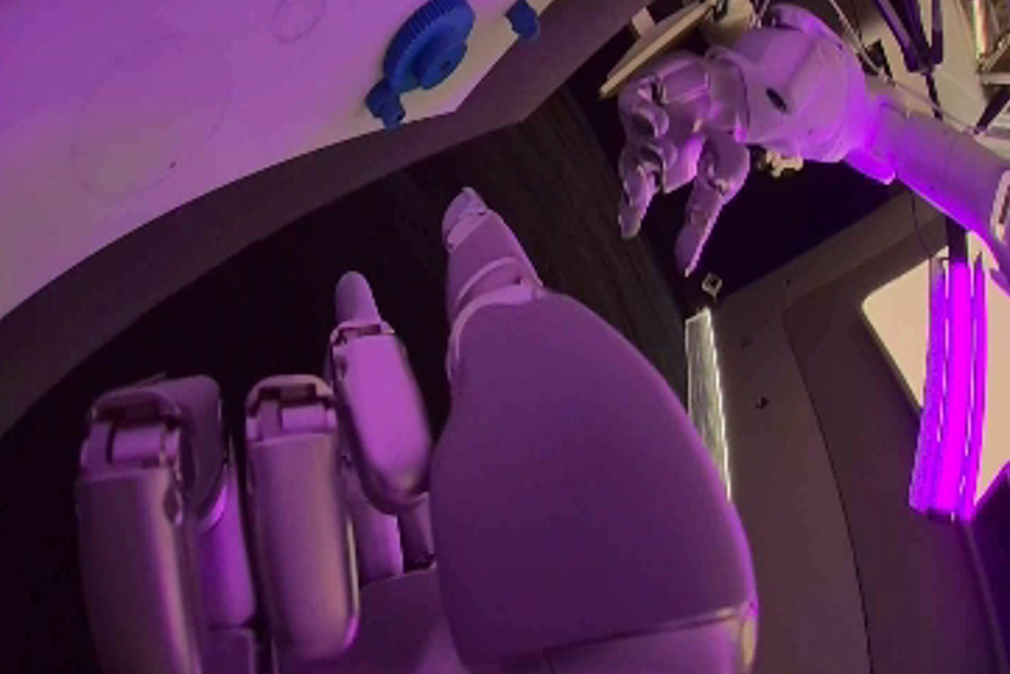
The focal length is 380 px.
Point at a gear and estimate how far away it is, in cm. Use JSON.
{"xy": [426, 54], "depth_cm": 18.4}
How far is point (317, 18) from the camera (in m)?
0.123
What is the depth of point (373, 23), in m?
0.153
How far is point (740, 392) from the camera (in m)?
1.890
